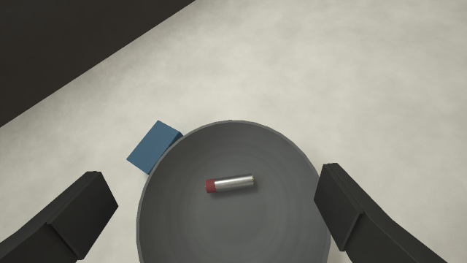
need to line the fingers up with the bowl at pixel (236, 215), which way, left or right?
Right.
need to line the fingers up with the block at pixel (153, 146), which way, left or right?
Left.
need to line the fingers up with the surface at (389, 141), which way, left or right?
Right.
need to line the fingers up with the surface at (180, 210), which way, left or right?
Left.
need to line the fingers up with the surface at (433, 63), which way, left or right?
Right.
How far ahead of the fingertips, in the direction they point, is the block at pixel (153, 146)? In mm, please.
105 millimetres.
